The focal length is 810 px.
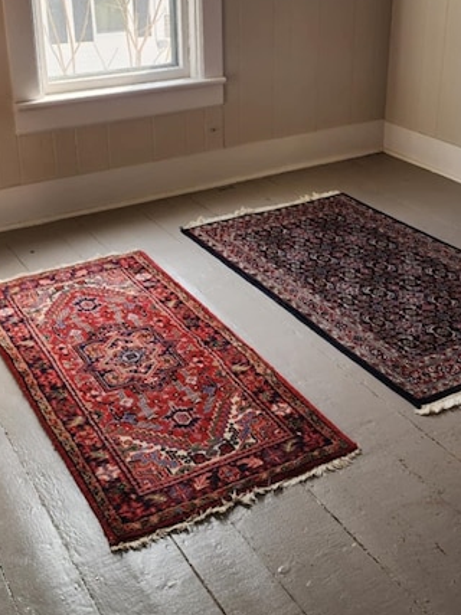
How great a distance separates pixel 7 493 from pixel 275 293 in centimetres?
135

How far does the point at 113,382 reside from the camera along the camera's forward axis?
2.69m

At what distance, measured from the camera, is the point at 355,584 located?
6.47 feet

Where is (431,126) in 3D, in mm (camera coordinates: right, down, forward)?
(1123, -1013, 4448)

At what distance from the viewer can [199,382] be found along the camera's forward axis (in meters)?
2.68

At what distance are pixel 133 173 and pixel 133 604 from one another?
2.51 m

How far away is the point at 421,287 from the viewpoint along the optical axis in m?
3.27

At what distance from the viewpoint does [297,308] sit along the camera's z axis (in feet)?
10.2

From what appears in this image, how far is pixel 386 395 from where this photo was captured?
8.63ft

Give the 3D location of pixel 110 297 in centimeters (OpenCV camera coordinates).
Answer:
(-47, -4, 320)

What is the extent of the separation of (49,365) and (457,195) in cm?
240

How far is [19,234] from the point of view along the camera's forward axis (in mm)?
3774

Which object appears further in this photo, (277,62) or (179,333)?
(277,62)

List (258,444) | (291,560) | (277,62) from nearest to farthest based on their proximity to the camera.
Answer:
(291,560) < (258,444) < (277,62)

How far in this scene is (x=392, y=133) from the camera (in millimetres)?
4730

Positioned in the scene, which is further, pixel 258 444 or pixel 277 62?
pixel 277 62

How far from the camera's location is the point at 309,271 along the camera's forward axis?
3392 mm

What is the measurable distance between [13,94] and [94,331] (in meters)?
1.29

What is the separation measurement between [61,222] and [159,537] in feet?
6.99

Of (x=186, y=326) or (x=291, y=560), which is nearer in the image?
(x=291, y=560)

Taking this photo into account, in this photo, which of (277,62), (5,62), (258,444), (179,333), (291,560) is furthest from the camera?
(277,62)

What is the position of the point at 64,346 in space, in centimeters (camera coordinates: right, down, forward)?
(-58, 13, 289)

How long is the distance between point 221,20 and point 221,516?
262 centimetres
